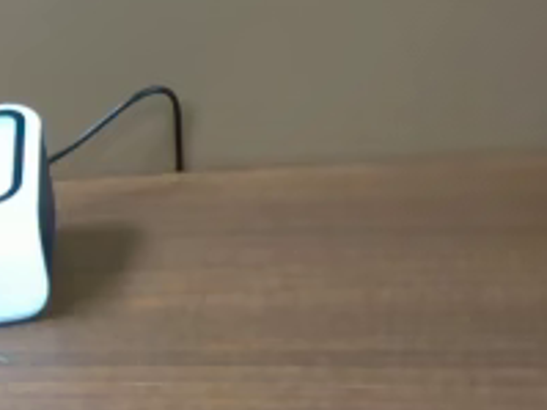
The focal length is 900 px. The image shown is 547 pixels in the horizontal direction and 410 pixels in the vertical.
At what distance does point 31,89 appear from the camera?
0.63 metres

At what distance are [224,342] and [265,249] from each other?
0.311ft

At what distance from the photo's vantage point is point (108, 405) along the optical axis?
41.1 cm

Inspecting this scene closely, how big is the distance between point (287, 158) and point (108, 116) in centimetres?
13.1

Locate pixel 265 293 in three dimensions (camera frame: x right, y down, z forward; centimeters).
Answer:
(-0.5, 4.8, 48.6)

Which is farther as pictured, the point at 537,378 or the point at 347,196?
the point at 347,196

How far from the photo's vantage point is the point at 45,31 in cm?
60.6

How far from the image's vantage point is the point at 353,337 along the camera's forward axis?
444 mm

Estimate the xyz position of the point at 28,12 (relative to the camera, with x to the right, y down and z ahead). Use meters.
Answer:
(-0.168, -0.132, 0.600)

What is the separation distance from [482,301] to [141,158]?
28.5 cm

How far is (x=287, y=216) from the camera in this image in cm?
56.5

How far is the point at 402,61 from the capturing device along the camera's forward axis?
0.60 m

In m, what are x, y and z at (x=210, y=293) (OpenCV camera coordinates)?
(-0.036, 0.049, 0.491)

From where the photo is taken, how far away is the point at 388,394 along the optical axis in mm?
400

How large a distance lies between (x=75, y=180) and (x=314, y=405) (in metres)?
0.32

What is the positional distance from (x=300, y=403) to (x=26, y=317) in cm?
17.0

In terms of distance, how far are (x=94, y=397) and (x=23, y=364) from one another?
53 millimetres

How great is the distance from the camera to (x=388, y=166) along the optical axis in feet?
2.03

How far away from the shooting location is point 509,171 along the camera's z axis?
59.1 centimetres
